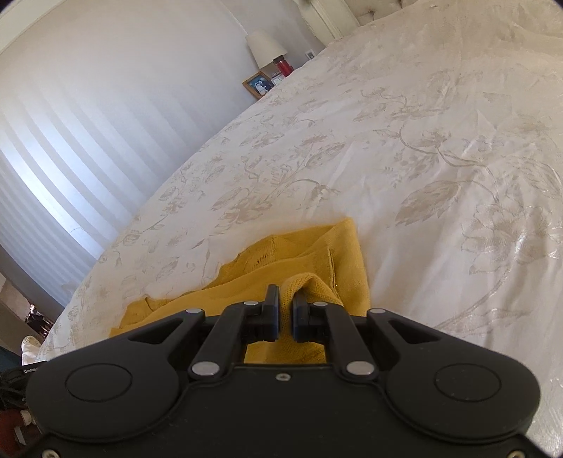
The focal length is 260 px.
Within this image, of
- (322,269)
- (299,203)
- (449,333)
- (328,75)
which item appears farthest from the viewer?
(328,75)

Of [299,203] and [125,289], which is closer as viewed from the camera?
[299,203]

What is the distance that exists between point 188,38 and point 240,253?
165.2 cm

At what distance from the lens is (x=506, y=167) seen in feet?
0.55

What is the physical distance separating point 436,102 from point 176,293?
0.45 meters

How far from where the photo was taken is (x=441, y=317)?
136 mm

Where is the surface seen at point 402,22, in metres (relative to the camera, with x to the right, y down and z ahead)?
(0.383, -0.690, 0.589)

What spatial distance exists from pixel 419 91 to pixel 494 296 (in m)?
0.36

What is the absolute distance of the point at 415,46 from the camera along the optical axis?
1.654 ft

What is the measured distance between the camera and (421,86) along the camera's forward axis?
35.0 centimetres

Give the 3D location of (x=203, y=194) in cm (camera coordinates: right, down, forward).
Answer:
(-17.9, -8.3, 54.5)

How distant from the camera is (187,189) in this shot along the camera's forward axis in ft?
2.06

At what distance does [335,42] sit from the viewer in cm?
95.6

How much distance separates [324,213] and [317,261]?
0.07m

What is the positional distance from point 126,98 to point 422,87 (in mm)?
1451

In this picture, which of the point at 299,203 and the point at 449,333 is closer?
the point at 449,333

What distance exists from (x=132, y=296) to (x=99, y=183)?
1.09m

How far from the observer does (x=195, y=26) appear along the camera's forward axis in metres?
1.23

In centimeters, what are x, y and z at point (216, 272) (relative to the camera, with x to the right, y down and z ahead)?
(-8.4, 4.8, 30.8)

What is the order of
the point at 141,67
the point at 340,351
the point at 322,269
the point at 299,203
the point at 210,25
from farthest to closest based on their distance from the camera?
the point at 210,25 → the point at 141,67 → the point at 299,203 → the point at 322,269 → the point at 340,351

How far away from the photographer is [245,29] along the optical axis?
138.5 cm

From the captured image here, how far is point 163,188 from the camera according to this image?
0.71 meters

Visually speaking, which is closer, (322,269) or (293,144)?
(322,269)
